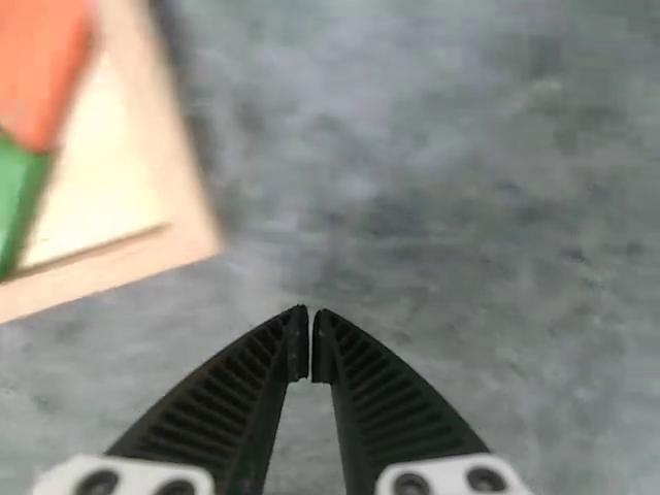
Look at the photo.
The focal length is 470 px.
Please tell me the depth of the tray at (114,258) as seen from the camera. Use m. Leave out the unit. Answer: 0.121
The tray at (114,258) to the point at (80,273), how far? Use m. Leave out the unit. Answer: 0.011
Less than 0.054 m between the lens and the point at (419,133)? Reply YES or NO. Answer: NO
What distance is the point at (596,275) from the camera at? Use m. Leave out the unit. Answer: 0.134
